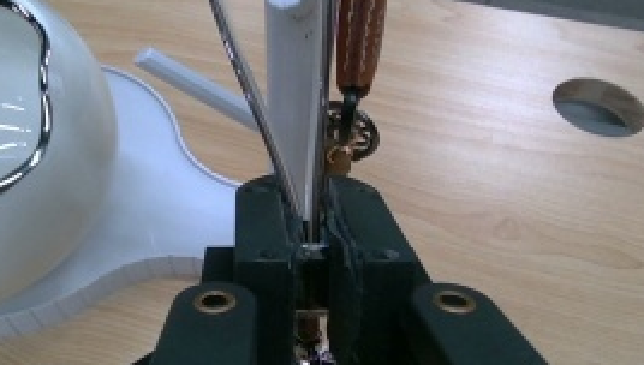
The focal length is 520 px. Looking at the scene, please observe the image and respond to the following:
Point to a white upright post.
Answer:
(289, 49)

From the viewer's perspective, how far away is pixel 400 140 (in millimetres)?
293

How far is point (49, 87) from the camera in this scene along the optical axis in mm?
159

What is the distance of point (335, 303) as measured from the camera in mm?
91

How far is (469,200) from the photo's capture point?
27.0 centimetres

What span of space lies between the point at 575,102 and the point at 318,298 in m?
0.302

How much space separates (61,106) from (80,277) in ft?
0.274

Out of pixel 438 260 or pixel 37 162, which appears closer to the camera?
pixel 37 162

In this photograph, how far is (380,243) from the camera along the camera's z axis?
8.5 centimetres

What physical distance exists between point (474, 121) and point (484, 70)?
0.156ft

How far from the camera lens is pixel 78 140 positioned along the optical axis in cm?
17.1

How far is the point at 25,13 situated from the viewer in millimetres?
170

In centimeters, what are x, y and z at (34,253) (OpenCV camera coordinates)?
(-9.9, 2.4, 16.9)

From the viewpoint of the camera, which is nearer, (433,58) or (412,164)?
(412,164)

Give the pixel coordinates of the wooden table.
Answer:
(534,229)

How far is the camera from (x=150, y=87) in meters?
0.288

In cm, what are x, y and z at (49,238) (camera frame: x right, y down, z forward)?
(-9.5, 2.0, 17.3)

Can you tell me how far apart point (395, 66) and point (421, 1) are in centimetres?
7.8

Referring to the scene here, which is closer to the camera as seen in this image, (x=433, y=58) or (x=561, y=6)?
(x=433, y=58)
